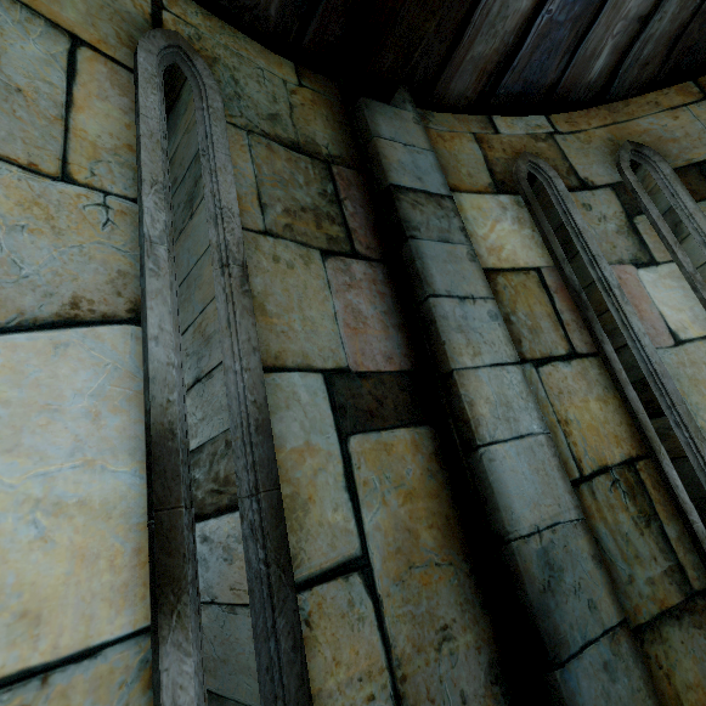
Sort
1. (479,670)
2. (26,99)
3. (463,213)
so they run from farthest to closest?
(463,213), (479,670), (26,99)

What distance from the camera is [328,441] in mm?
1413

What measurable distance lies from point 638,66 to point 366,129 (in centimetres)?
240

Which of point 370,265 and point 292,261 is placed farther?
point 370,265

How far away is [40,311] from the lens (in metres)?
0.96

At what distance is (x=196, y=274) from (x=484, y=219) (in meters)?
1.96

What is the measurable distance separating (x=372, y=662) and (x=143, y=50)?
237cm

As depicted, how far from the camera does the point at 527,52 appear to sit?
269 cm

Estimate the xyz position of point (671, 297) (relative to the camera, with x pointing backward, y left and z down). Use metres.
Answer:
(-2.66, -2.15, -0.38)

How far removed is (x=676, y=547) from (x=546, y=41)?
10.5 ft

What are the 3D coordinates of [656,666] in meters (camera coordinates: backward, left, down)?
(-1.74, -1.31, 1.35)

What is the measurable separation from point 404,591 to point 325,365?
842 mm

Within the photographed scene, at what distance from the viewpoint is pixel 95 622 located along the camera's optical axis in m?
0.81

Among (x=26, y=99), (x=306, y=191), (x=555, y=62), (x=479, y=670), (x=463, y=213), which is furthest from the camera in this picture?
(x=555, y=62)

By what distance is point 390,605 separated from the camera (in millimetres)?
1302

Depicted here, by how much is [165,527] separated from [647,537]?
7.37 ft

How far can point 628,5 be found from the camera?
2549mm

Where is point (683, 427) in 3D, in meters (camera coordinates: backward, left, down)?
(-2.28, -1.90, 0.42)

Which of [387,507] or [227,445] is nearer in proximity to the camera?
[227,445]

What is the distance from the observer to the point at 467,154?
2851mm

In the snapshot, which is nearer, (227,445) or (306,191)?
(227,445)

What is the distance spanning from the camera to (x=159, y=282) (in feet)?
3.87

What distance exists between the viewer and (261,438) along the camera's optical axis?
1.21 m
